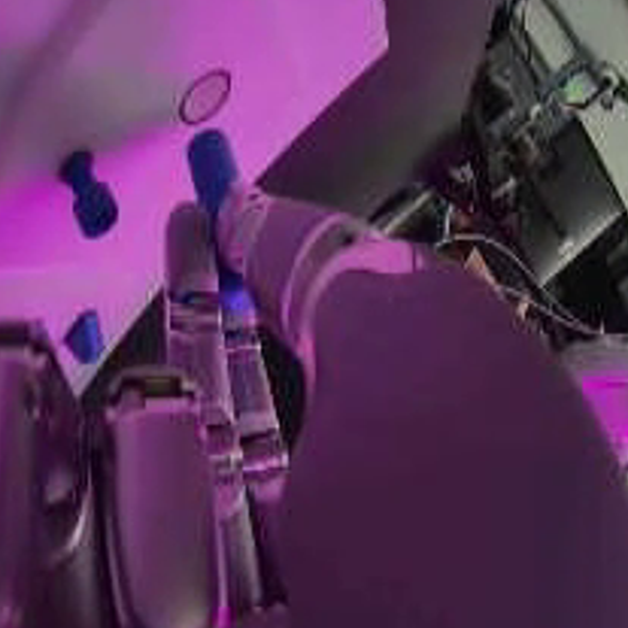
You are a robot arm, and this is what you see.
Relative to the camera, the spot at 86,207 sits at a depth of 11.3 cm.
From the viewpoint of this photo, the blue peg located at 89,189 is 11.4 cm away.
A straight line from the blue peg located at 89,189 to the spot at 86,207 would be 0.5 cm long.
Comparing the spot at 508,213 with the spot at 307,159, the nearer to the camera is the spot at 307,159.
From the camera's viewpoint, the closer of the spot at 113,116 and the spot at 80,262 is the spot at 113,116.
The distance of the spot at 508,213 from the spot at 307,159 is about 40.0 cm.
